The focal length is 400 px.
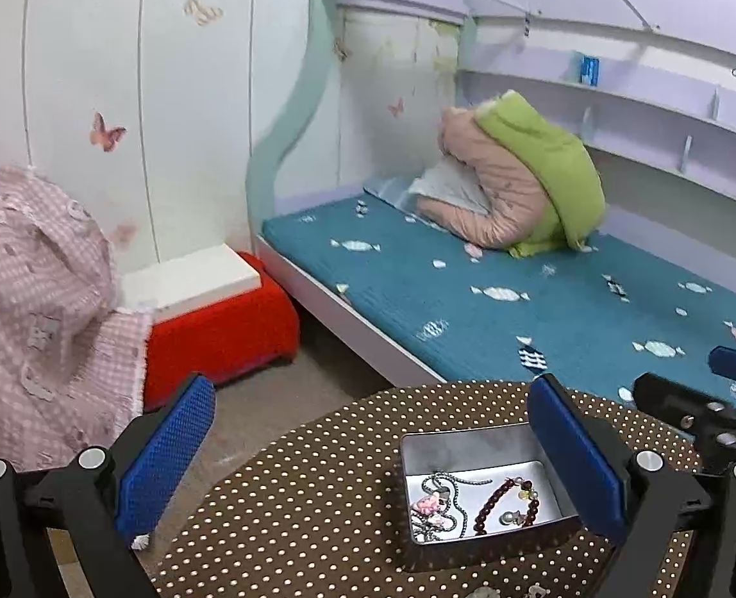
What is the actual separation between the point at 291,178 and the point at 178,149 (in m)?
0.47

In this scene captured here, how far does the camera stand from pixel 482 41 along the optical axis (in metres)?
1.60

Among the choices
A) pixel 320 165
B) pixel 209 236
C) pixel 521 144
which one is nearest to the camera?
pixel 521 144

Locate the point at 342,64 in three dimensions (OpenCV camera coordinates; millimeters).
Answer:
(-103, -925, 1358)

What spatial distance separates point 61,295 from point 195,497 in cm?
65.3

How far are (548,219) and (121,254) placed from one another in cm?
148.1

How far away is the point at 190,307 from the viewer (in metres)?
1.11

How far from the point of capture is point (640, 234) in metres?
1.37

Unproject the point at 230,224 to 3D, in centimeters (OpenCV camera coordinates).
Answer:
(-52.0, -27.4, 140.3)

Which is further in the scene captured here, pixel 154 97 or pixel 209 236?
pixel 209 236

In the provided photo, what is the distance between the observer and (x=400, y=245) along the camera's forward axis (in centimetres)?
134.0

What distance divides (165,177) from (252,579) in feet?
4.15

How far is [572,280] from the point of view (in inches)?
45.97

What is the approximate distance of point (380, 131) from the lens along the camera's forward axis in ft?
5.35

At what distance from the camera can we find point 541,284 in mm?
1148

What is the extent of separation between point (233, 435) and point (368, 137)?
4.261 ft

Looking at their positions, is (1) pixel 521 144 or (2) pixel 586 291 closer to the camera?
(2) pixel 586 291

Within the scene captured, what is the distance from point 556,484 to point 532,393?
265 millimetres

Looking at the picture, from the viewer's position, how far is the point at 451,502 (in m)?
0.30

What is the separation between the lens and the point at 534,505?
285 millimetres

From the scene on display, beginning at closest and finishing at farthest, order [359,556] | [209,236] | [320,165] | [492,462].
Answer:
[359,556] < [492,462] < [209,236] < [320,165]

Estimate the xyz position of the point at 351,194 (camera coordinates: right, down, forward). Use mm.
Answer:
(-75, -459, 1690)
